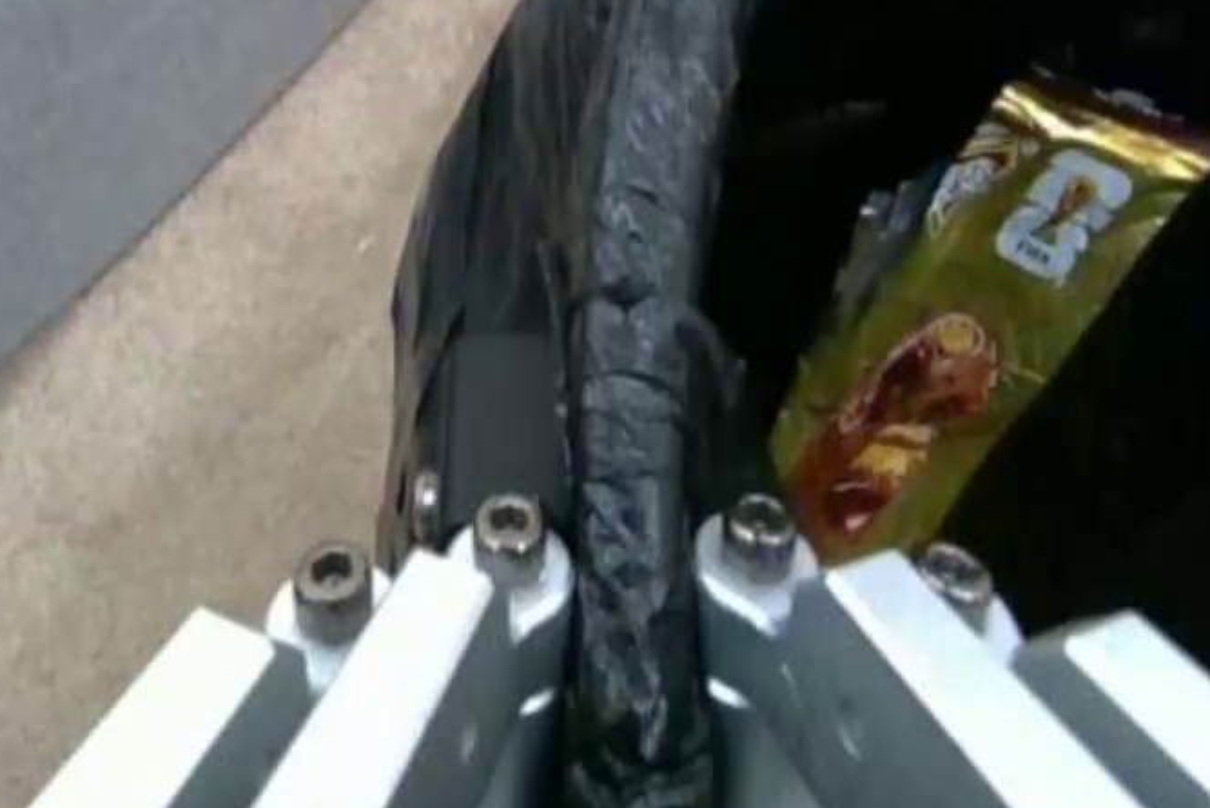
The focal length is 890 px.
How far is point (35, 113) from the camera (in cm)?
43.4
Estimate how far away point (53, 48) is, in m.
0.426
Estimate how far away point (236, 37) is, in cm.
53.9
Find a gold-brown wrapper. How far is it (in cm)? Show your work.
Position in the image: (1067, 182)
Opposite edges: (902, 260), (1052, 373)
Apparent size = sqrt((1052 - 902)^2 + (373 - 260)^2) = 188 px
True size: about 4.8 cm
Distance from the camera = focal length * true size / apparent size = 890 * 4.8 / 188 = 22.7 cm
